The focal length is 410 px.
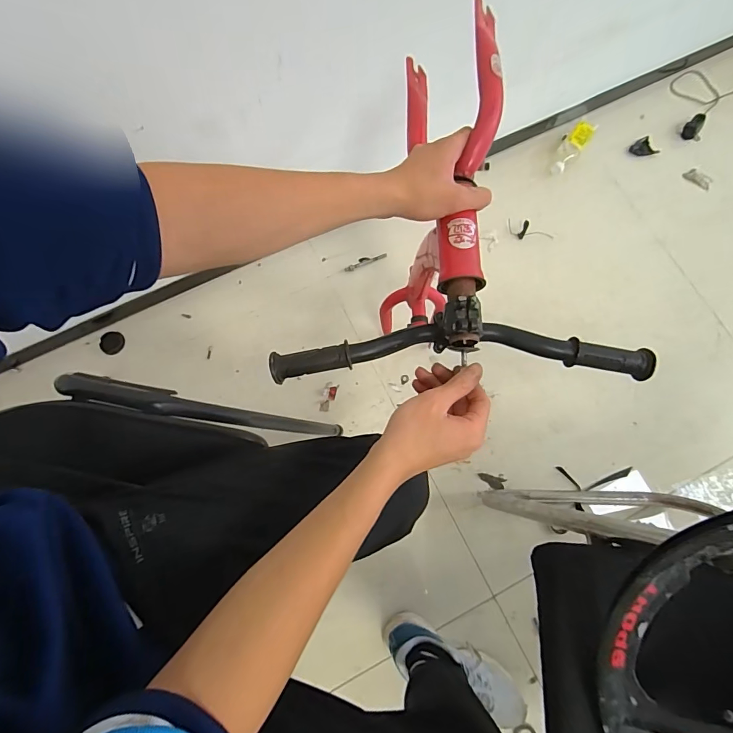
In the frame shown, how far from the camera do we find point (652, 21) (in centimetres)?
94.3

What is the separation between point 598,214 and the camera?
3.420ft

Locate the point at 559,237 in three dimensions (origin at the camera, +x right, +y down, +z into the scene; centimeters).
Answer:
(48.6, -32.5, 102.6)

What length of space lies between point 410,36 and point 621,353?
67.9 cm

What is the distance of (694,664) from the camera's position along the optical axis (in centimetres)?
42.5

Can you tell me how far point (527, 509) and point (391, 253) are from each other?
65.7 centimetres

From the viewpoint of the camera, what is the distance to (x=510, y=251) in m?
1.026

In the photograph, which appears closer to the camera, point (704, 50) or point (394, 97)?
point (394, 97)

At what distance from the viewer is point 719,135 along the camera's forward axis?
3.643ft

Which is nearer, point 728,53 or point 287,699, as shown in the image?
point 287,699

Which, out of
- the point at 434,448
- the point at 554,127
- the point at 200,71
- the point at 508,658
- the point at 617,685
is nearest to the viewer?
the point at 434,448

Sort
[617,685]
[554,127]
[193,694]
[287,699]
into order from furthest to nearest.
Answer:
[554,127] > [287,699] > [617,685] > [193,694]

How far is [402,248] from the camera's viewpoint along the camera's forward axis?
3.301ft

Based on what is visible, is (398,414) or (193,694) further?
(398,414)

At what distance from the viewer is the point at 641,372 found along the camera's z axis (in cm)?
43.8

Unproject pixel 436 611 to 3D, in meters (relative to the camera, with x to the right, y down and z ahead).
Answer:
(0.143, 0.500, 0.833)

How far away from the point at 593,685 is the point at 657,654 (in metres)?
0.089

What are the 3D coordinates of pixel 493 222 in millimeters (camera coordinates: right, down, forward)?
(322, -366, 1036)

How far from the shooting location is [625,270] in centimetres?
101.0

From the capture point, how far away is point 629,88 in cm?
111.9

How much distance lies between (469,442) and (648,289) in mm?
915

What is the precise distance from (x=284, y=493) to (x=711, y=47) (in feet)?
5.308

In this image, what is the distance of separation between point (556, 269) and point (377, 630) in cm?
91.1
